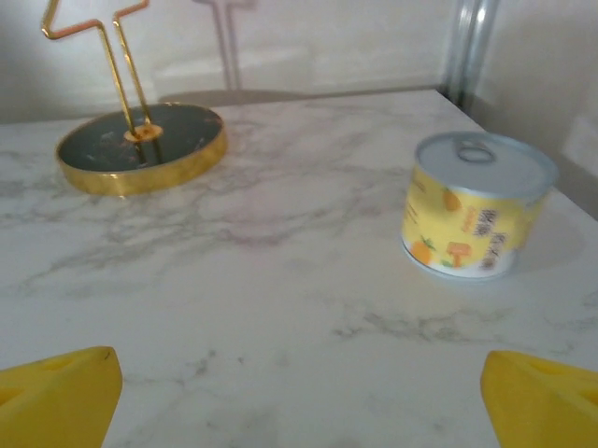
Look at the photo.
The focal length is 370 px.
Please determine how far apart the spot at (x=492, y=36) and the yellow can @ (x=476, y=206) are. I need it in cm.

roughly 36.4 cm

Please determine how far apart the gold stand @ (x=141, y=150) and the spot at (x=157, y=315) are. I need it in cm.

roughly 17.6 cm

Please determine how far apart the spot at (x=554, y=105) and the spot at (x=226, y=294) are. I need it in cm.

roughly 36.7 cm

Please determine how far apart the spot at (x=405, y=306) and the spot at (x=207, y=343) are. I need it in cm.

roughly 10.9 cm

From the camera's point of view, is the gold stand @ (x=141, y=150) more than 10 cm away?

yes

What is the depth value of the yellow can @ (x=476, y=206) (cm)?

18.6 cm, roughly.

